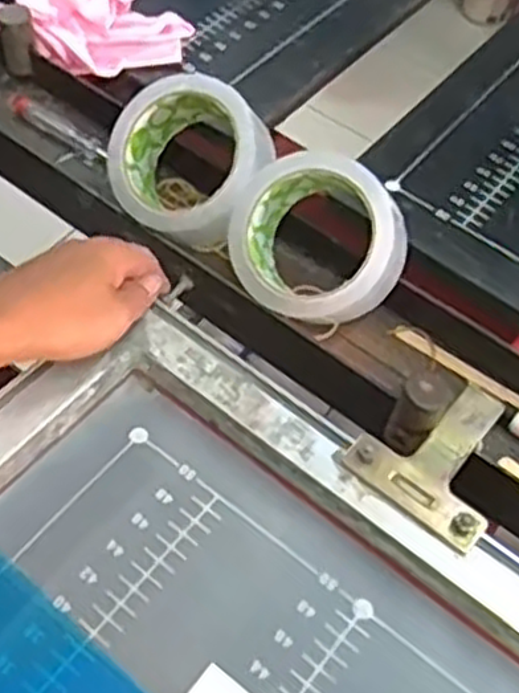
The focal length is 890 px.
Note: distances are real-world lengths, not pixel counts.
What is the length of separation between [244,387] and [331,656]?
0.15 metres

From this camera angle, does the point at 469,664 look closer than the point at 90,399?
Yes

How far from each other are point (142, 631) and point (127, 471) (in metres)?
0.09

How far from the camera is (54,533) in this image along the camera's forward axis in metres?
0.48

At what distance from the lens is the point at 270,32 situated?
2.516 feet

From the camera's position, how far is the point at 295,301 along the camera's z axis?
541 mm

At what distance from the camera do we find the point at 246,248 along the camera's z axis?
543 mm

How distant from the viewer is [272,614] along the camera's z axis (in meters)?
0.47

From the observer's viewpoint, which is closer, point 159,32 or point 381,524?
point 381,524

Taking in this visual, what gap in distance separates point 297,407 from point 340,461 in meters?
0.05

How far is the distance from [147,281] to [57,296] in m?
0.08

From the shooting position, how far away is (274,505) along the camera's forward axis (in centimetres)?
50.0

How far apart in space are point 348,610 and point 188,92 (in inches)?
13.19

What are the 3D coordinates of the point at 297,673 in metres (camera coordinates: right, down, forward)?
(0.019, 0.166, 0.453)

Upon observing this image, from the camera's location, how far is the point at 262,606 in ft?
1.54

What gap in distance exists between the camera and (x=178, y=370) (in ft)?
1.72

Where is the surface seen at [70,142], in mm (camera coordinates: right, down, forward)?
(-139, -150, 650)

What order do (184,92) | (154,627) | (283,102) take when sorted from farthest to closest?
(283,102), (184,92), (154,627)

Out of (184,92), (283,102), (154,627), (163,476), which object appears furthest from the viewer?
(283,102)

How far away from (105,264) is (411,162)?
296mm

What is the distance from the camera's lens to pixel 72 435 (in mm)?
521

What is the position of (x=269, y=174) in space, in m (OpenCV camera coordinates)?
(0.006, -0.107, 0.552)

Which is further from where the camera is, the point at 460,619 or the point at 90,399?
the point at 90,399
